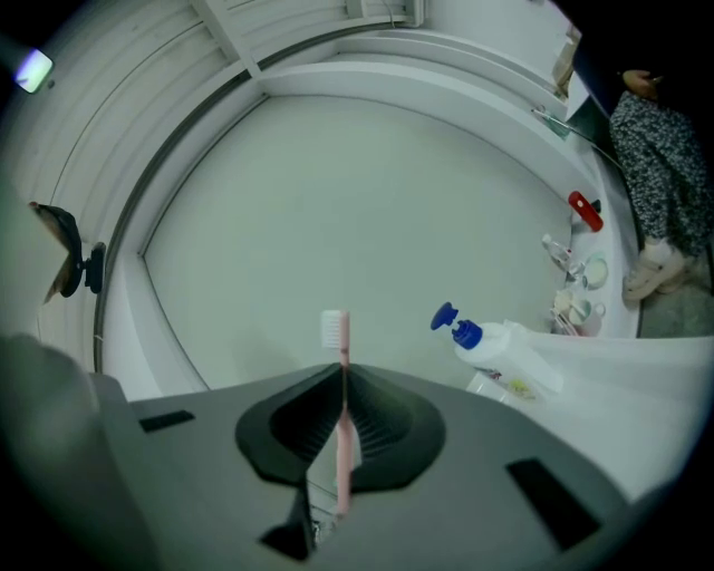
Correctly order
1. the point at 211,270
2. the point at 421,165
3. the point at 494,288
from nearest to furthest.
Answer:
the point at 494,288, the point at 421,165, the point at 211,270

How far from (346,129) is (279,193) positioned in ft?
1.374

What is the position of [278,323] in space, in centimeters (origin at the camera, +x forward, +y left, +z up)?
(49.5, 22.3, -11.9)

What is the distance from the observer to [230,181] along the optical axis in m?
0.656

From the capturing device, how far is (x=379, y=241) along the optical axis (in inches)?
19.08

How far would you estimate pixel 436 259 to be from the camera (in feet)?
1.474

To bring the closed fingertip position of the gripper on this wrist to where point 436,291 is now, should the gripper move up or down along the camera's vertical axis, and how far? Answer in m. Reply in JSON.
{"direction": "up", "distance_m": 0.036}

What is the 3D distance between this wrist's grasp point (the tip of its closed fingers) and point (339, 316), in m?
0.033

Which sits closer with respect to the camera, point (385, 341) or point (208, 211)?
point (385, 341)

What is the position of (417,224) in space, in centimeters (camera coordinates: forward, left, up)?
(47.4, -20.5, 18.4)

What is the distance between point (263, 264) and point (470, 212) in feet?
2.313

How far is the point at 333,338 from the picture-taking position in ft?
0.367

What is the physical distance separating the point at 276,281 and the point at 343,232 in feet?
0.868

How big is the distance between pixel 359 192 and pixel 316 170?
215 millimetres

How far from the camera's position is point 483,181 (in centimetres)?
45.7

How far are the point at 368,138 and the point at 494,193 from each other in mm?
527

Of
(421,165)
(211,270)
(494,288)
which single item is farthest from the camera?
(211,270)

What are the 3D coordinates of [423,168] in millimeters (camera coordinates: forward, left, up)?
(501, -259, 414)

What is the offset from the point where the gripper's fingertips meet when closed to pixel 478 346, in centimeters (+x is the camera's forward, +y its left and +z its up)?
(4.2, -14.3, -1.2)

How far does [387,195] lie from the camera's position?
1.655 ft

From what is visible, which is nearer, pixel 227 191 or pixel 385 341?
pixel 385 341

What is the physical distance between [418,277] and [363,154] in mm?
508

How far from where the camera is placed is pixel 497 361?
0.128m

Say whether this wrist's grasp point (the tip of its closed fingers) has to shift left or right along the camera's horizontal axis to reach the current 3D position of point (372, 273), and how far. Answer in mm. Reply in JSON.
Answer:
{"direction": "right", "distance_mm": 69}

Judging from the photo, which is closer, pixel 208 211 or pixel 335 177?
pixel 335 177

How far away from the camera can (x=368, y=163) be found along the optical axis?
21.17 inches

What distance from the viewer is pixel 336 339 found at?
0.365 ft
